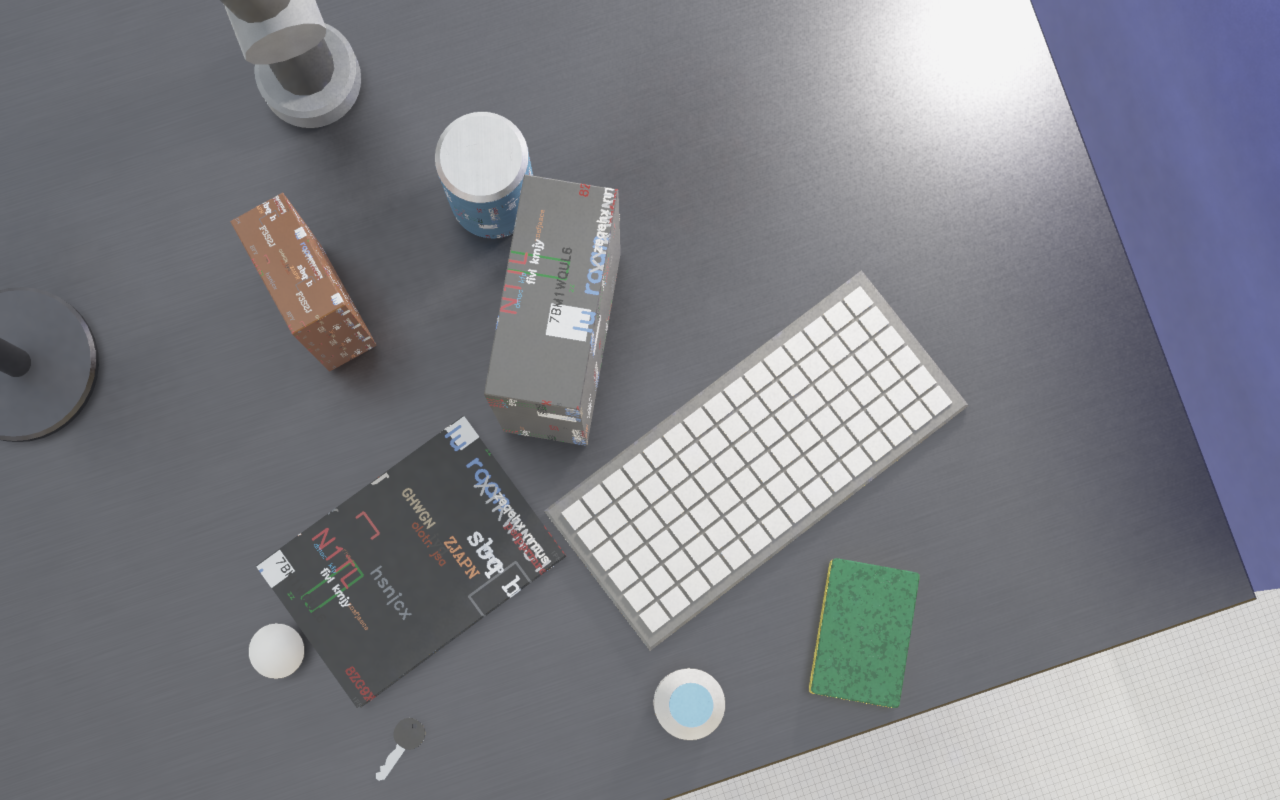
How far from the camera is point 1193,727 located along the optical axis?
2306 millimetres

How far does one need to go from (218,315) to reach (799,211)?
450 mm

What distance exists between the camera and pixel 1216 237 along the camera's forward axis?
1.53 m

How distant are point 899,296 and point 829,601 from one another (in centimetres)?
24.1

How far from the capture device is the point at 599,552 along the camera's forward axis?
4.723 ft

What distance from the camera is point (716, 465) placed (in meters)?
1.45

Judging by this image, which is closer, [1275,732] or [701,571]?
[701,571]

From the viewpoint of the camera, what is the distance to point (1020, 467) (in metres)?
1.47

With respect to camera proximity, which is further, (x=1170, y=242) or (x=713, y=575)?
(x=1170, y=242)

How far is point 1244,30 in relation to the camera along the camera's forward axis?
4.430ft

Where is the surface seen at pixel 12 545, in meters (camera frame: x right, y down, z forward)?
(-0.469, 0.109, 1.456)

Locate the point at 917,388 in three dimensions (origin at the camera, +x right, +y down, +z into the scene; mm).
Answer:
(208, -9, 1457)

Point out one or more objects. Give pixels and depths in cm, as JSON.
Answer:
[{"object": "key", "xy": [403, 741], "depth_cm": 143.3}]

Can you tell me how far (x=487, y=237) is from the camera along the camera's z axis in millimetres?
1483

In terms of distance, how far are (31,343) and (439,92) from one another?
0.36 meters

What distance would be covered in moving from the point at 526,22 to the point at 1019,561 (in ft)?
1.84

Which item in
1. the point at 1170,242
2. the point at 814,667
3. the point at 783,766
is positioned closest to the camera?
the point at 814,667

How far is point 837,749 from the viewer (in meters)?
2.30
